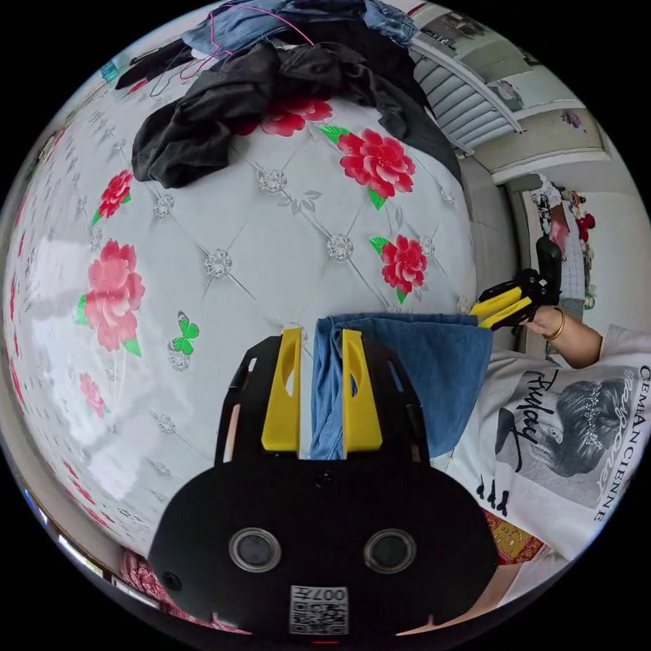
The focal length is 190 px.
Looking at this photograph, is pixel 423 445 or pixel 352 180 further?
pixel 352 180

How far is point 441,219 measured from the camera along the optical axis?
0.838 feet

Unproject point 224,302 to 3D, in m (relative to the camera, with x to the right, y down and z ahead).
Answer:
(-0.120, -0.035, 0.201)

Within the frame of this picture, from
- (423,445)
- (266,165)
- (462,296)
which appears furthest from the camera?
(462,296)

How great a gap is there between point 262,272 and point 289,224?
0.220 feet

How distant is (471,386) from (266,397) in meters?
0.286

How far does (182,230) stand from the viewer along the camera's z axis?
173 millimetres

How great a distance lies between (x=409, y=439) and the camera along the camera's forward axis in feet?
0.208

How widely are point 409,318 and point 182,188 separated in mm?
360

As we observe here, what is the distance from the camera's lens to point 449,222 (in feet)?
0.851

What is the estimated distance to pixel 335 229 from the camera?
0.220m

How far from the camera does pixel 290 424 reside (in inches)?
2.66

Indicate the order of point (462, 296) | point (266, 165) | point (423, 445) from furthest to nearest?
point (462, 296), point (266, 165), point (423, 445)

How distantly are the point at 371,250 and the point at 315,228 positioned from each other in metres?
0.078

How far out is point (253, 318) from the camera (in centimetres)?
21.2

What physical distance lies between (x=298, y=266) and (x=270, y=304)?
0.182 feet

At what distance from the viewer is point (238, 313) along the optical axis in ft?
0.681

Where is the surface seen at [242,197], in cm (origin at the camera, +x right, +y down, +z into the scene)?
(-10.4, -16.4, 18.5)

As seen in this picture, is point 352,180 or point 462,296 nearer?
point 352,180

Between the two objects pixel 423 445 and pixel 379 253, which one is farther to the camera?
pixel 379 253

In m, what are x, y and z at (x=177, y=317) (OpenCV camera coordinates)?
(-0.183, -0.019, 0.189)

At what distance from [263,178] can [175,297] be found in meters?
0.183

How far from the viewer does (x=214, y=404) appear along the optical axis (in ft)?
0.710
